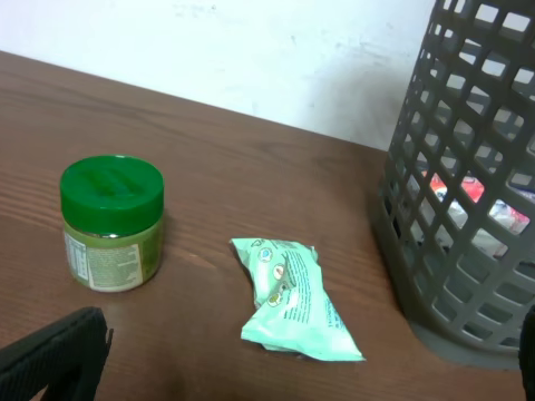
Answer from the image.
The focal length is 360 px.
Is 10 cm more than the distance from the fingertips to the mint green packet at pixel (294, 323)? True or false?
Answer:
False
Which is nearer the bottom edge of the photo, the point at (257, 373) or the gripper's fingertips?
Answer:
The point at (257, 373)
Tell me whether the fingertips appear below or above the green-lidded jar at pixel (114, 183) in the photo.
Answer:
Below
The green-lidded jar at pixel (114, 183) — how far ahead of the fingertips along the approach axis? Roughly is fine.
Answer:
15 cm
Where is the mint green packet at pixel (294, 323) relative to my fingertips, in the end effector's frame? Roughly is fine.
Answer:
Right 1 cm, down 11 cm, forward 11 cm
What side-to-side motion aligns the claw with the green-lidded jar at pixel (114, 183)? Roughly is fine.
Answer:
Left 11 cm
